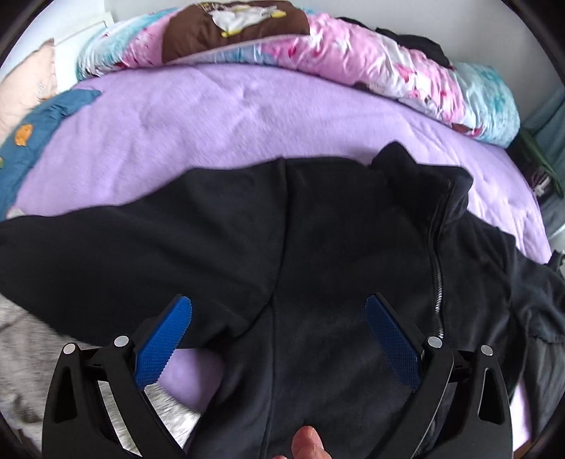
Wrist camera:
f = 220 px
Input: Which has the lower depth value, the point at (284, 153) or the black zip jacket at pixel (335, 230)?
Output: black zip jacket at pixel (335, 230)
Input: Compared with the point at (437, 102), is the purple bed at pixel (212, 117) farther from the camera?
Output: no
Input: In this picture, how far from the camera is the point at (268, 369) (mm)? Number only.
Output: 162
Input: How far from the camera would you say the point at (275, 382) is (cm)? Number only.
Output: 16.3
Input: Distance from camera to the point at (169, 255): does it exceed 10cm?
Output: yes
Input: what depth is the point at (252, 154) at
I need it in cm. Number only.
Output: 32.2
